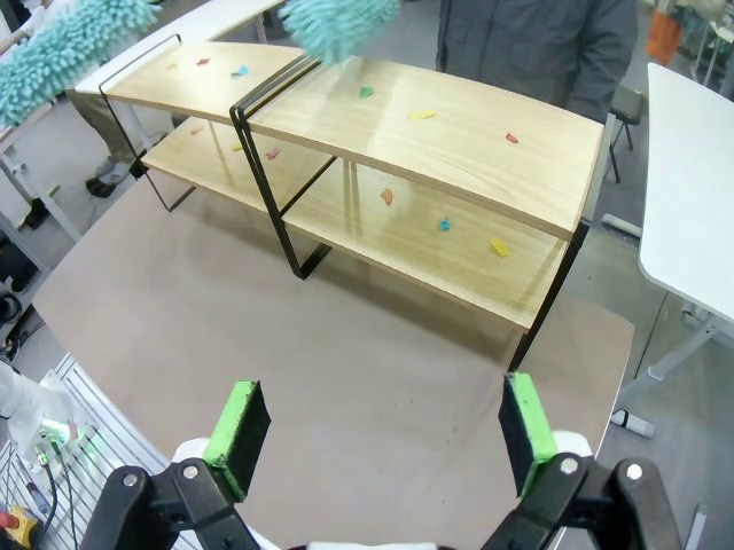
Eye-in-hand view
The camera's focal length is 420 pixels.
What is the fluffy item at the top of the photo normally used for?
Dusting surfaces

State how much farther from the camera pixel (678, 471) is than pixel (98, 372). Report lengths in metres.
approximately 0.401 m

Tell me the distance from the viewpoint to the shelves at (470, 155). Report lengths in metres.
approximately 0.398 m

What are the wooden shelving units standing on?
The shelving units are standing on a brown table.

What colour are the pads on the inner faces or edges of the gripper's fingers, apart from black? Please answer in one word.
Green

